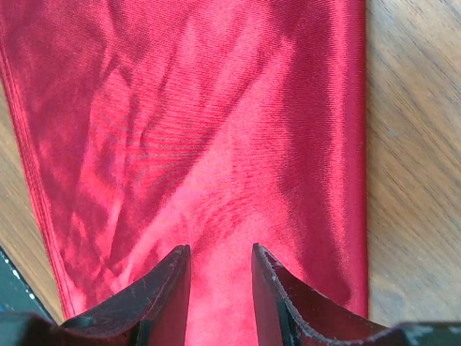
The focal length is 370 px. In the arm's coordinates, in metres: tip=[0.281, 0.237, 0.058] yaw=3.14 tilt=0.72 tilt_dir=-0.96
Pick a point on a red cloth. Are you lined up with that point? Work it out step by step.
Red cloth: pixel (187, 109)
Where the gripper would land if lowered vertically: (262, 218)
Error right in the image ≈ -0.043 m
Error up in the image ≈ 0.054 m
Image right, in the arm's axes = (cos(yaw), sin(yaw)) = (cos(3.14), sin(3.14)) = (-1.000, 0.002)
Image up, in the arm's axes = (-sin(yaw), cos(yaw)) = (-0.002, -1.000)
Move = error right * image right + error up * image up = -0.043 * (-1.000, 0.002) + 0.054 * (-0.002, -1.000) = (0.043, -0.054) m
New position = tip + move = (0.281, 0.237) + (0.043, -0.054) = (0.324, 0.183) m
Distance to move = sqrt(0.043^2 + (-0.054)^2) = 0.069 m
Lined up (within 0.02 m)? 0.069 >= 0.02, so no
